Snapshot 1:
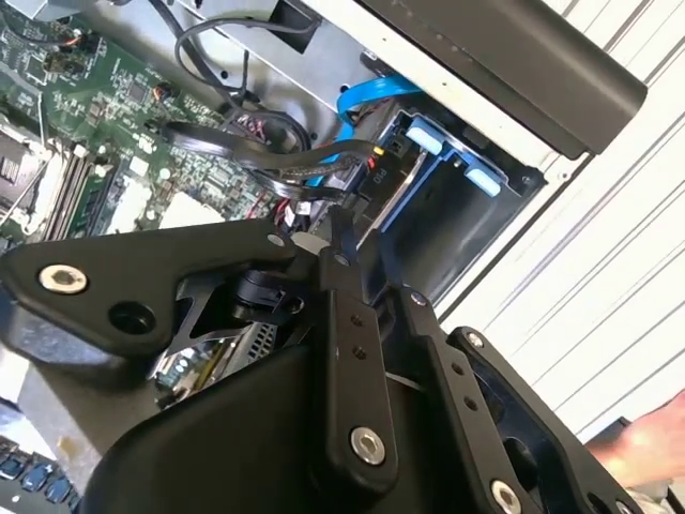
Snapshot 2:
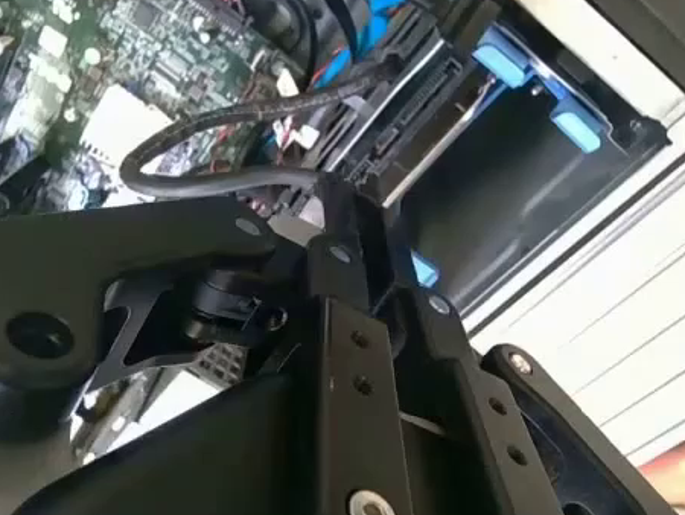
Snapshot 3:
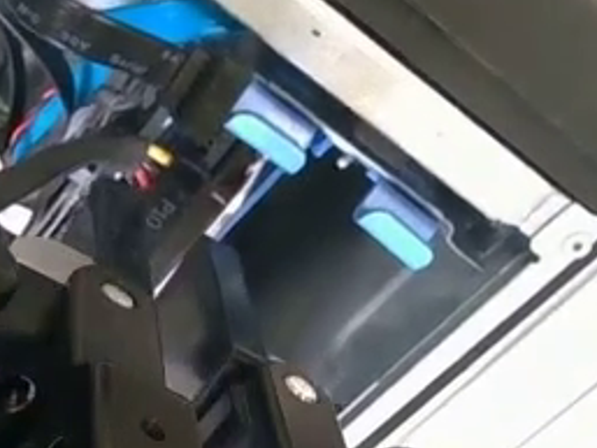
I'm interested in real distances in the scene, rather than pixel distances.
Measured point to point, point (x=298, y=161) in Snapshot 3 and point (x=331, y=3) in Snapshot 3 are 0.03 m apart.
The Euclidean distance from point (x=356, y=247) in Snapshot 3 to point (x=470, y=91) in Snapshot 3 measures 0.09 m.
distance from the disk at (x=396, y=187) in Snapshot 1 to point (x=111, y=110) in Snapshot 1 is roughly 0.26 m
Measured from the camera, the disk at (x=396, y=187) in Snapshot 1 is 0.20 m away.
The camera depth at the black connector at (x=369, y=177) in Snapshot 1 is 0.20 m.
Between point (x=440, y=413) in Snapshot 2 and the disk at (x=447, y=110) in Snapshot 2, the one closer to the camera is point (x=440, y=413) in Snapshot 2.
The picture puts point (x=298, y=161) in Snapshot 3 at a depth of 0.18 m.
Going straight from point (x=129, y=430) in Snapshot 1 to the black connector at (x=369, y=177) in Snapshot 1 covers 0.16 m.
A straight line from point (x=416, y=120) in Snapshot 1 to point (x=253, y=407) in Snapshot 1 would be 0.15 m long.
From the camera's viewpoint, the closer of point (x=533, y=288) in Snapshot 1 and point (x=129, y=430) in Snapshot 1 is point (x=129, y=430) in Snapshot 1.
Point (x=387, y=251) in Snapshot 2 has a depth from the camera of 0.14 m.
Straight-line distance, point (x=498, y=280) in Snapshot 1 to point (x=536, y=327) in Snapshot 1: 0.06 m.
